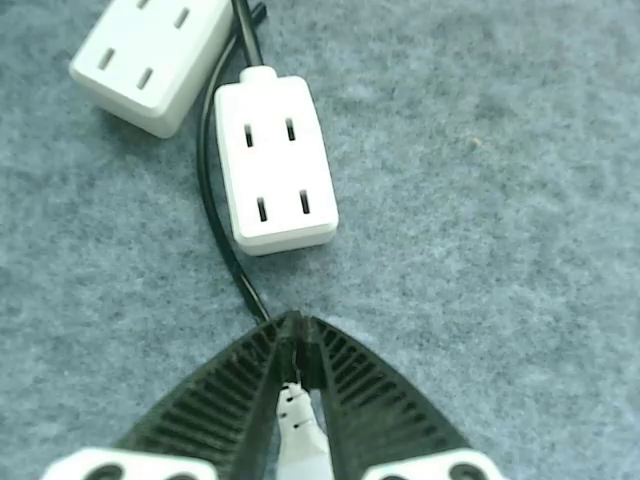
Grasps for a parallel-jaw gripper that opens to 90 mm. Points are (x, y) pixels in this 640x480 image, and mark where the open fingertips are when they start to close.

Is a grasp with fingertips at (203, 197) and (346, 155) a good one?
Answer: Yes

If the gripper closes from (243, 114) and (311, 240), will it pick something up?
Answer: No

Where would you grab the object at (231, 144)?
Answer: [[190, 178], [355, 150]]

